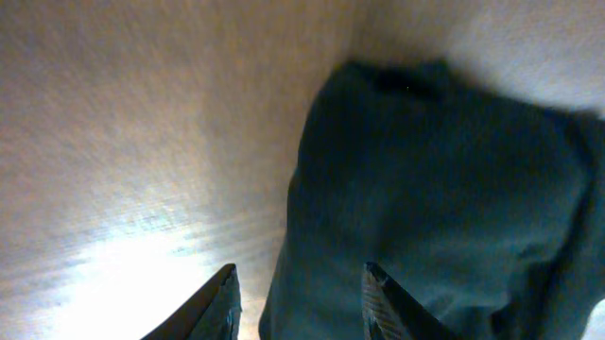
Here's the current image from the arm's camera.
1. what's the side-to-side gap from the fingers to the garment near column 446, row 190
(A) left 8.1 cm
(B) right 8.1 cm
B
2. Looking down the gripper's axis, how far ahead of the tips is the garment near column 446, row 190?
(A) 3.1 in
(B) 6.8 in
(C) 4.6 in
A
